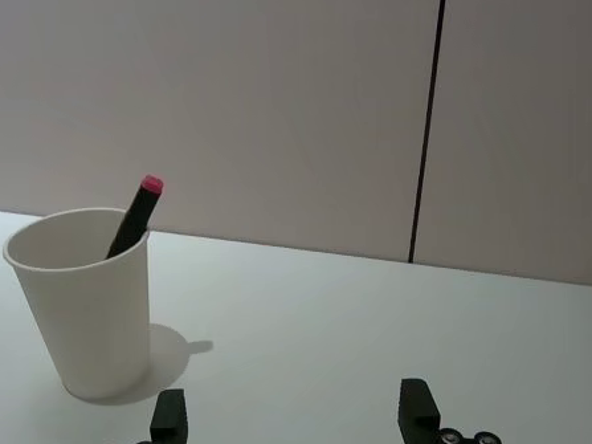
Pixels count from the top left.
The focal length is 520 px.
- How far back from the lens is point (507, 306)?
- About 44.1 cm
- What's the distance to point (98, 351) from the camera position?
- About 32.0 cm
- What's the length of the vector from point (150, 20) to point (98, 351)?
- About 30.3 cm
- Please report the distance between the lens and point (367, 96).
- About 45.1 cm
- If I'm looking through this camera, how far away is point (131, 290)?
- About 31.7 cm
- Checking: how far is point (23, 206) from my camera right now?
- About 60.3 cm
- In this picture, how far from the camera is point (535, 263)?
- About 47.6 cm
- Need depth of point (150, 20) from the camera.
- About 47.1 cm
